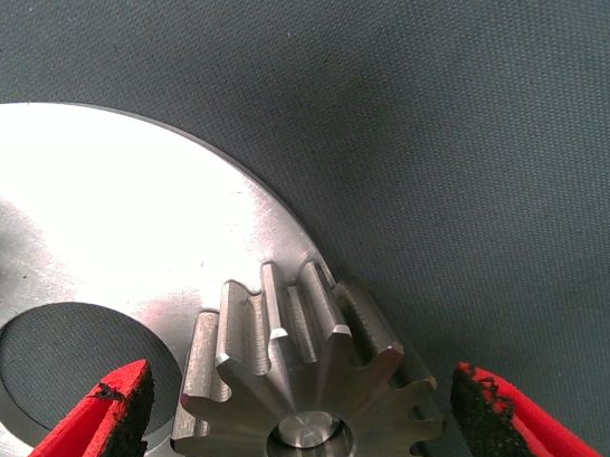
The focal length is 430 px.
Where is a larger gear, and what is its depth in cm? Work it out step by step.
Location: (301, 424)
Opposite edges: (184, 375), (440, 433)
Apparent size = √((440 − 184)² + (433 − 375)²) = 262 px
Real size ≈ 5.1 cm
Distance = focal length × real size / apparent size = 430 × 5.1 / 262 = 8.4 cm
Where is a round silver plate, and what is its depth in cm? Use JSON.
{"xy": [99, 207], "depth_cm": 9.3}
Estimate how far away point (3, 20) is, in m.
0.09
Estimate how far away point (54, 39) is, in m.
0.09
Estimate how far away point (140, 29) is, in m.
0.09
